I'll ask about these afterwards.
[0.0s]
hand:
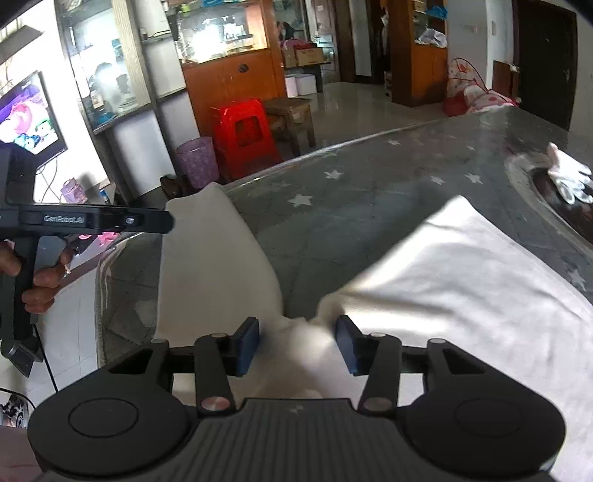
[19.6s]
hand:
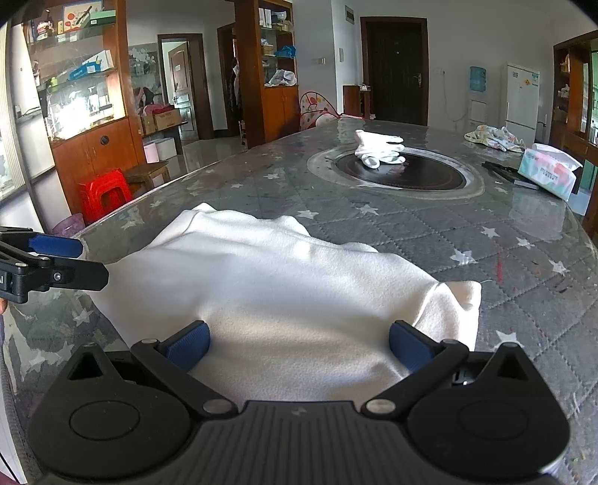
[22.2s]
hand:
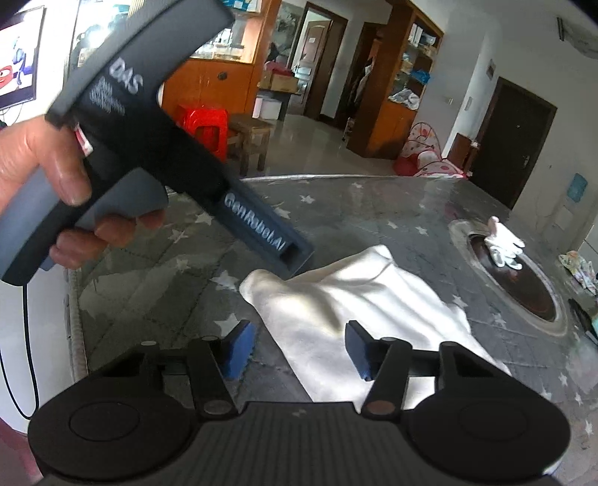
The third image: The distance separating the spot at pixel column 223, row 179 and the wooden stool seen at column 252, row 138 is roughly 191.1 centimetres.
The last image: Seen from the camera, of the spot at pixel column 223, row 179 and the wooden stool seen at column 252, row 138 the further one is the wooden stool seen at column 252, row 138.
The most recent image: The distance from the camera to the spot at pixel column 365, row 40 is 337.6 centimetres.
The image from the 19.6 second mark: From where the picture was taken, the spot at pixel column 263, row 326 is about 14.5 centimetres away.
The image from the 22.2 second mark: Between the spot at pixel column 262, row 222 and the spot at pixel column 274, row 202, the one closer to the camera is the spot at pixel column 262, row 222.
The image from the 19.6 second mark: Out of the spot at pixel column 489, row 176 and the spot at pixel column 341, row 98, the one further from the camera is the spot at pixel column 341, row 98.
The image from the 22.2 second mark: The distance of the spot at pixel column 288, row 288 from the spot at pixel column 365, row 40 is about 491.0 centimetres.
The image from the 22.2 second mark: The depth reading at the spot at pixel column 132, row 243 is 22.2 centimetres.
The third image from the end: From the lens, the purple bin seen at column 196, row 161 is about 149.0 centimetres away.
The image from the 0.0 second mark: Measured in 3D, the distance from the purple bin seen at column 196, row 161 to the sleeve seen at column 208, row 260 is 146.9 centimetres.
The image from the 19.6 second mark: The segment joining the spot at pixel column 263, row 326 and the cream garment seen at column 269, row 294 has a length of 2.6 centimetres.
